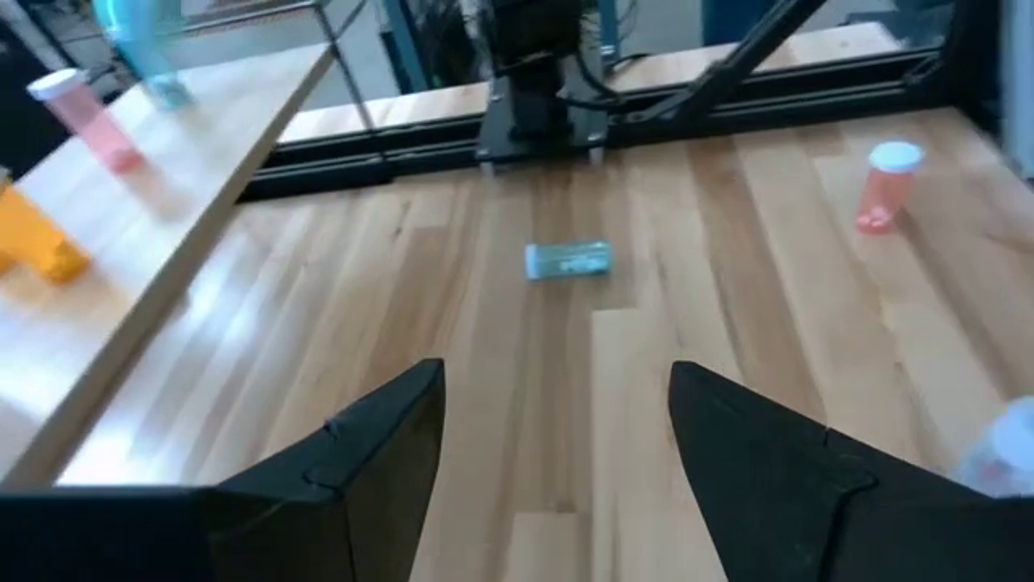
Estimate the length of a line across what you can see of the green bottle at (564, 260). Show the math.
Actual span ≈ 6.5 cm
Edges: (525, 263), (610, 258)
Apparent span = √((610 − 525)² + (263 − 258)²) = 85 px
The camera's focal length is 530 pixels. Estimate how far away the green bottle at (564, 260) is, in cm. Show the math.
Distance from the camera = focal length × actual span / apparent span = 530 × 6.5 / 85 = 40.5 cm
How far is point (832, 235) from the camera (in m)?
0.382
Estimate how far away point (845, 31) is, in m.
0.568
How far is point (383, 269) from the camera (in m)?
0.461
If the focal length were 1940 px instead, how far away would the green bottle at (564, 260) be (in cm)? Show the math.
Distance from the camera = focal length × actual span / apparent span = 1940 × 6.5 / 85 = 148.4 cm
